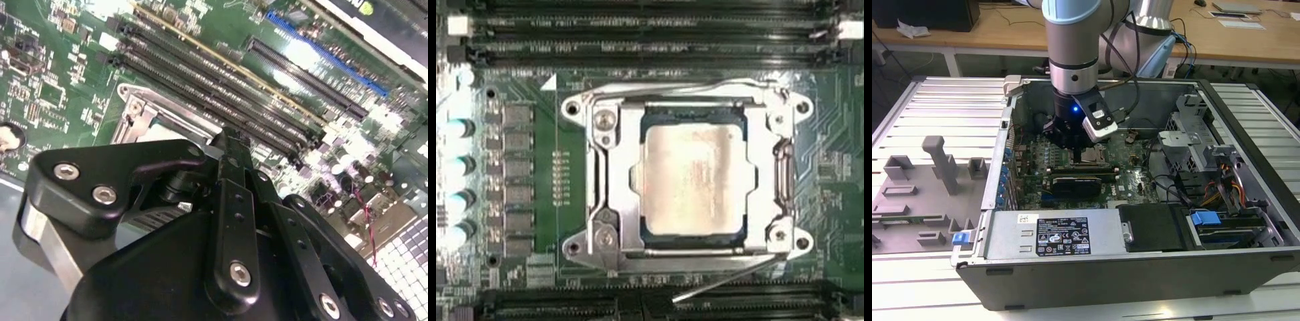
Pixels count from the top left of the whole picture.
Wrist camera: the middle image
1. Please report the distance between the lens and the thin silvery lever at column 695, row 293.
8.0 inches.
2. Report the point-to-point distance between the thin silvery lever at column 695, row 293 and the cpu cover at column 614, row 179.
2.3 inches.
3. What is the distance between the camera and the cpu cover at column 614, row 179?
7.5 inches.
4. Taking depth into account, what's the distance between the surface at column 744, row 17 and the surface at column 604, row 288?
4.8 inches.
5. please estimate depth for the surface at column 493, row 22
7.1 inches.
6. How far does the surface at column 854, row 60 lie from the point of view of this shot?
7.4 inches.
